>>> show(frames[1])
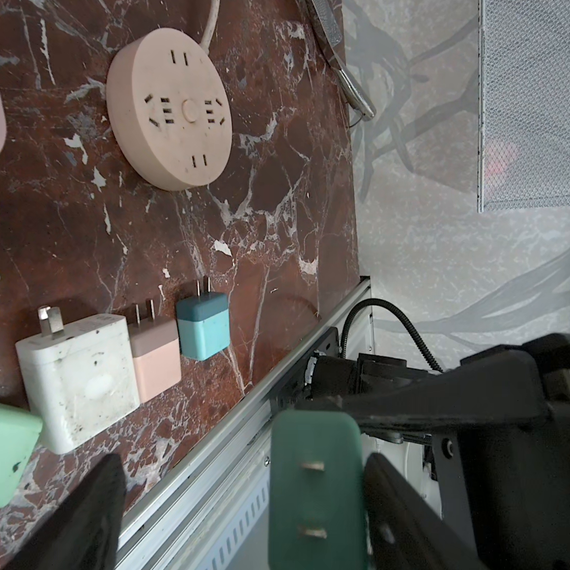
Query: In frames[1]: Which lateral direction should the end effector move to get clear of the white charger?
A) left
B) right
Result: B)
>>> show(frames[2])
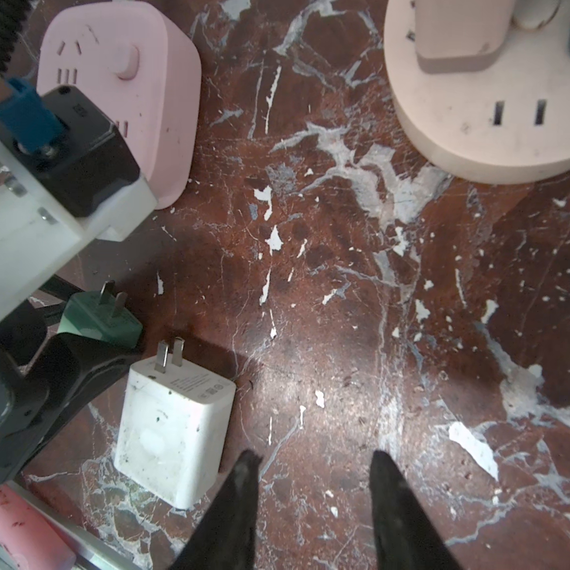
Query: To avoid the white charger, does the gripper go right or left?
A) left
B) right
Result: B)
